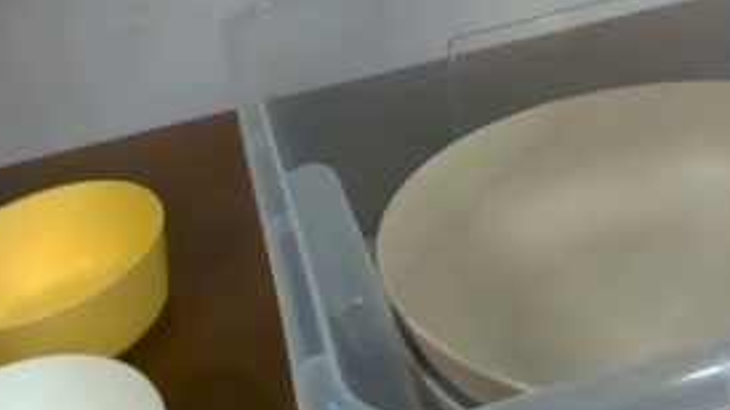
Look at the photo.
Query: depth check: point (11,280) beyond point (201,41)?
(A) Yes (B) No
Result: B
Query: depth check: point (470,278) beyond point (563,59)?
(A) Yes (B) No
Result: B
Query: depth check: point (145,262) beyond point (632,312)?
(A) No (B) Yes
Result: B
